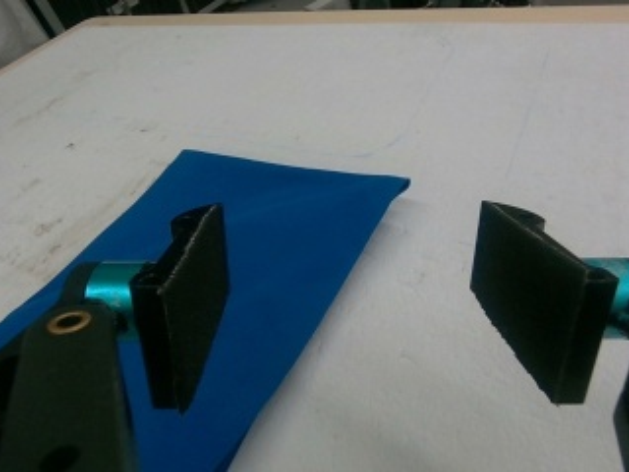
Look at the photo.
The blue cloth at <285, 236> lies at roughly 0.238 m from the camera.
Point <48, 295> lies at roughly 0.253 m from the camera.
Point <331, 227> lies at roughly 0.235 m from the camera.
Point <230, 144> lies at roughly 0.330 m from the camera.
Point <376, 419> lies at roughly 0.170 m from the camera.
